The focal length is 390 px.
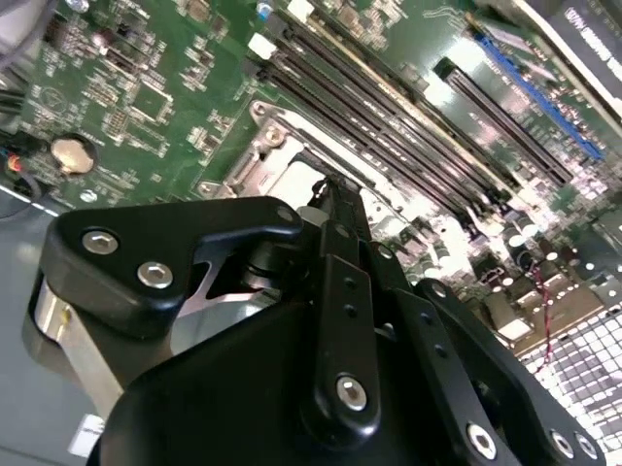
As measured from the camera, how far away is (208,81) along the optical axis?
0.600 ft

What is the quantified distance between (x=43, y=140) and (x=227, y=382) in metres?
0.203

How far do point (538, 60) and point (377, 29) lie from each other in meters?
0.074

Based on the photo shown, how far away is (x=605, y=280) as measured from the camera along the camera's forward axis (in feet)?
0.707

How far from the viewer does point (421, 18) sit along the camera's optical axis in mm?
164

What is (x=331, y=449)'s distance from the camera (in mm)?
61

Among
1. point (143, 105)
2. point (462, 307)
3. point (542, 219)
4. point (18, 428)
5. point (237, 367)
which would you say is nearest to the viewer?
point (237, 367)

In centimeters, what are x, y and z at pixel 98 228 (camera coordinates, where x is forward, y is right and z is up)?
(7.8, -4.3, 0.0)

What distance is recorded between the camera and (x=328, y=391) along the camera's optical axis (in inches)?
2.47

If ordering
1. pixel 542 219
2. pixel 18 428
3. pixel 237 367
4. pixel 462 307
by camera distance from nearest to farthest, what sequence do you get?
pixel 237 367 < pixel 462 307 < pixel 18 428 < pixel 542 219

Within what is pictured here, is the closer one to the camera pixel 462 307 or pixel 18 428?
pixel 462 307

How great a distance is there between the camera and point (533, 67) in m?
0.134

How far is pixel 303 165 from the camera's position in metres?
0.199

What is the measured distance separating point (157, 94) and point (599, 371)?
36.8cm

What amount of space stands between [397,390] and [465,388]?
1.3 centimetres

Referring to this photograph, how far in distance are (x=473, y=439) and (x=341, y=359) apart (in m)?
0.026

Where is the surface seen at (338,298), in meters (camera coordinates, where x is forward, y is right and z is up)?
(0.087, 0.006, -0.015)

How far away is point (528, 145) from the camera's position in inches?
7.39

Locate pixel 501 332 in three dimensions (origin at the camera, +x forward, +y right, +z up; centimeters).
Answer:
(24.1, 12.0, -6.5)

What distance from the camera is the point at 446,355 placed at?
0.085m

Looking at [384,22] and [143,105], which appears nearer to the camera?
[384,22]

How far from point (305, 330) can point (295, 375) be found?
1.2 cm

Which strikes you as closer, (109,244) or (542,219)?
(109,244)
